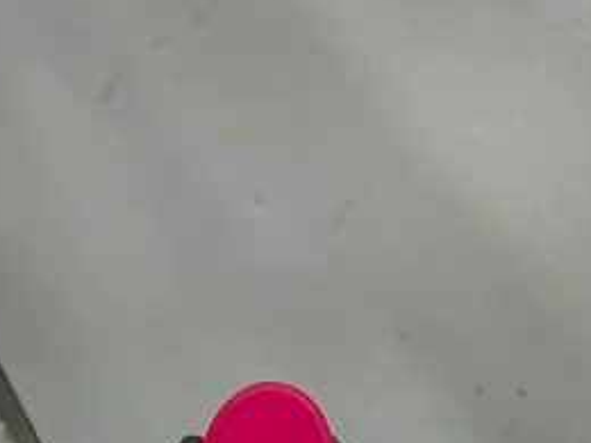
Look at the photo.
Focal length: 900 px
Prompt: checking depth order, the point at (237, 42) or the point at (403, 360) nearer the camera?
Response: The point at (403, 360).

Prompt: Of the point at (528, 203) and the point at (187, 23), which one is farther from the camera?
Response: The point at (187, 23).

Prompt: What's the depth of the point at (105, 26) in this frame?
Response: Around 43.4 centimetres.

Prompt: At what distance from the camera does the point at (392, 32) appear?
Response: Around 38.1 centimetres.

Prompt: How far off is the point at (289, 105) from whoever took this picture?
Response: Around 38.9 centimetres.

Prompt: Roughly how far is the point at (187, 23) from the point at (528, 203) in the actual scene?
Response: Around 17.6 centimetres.

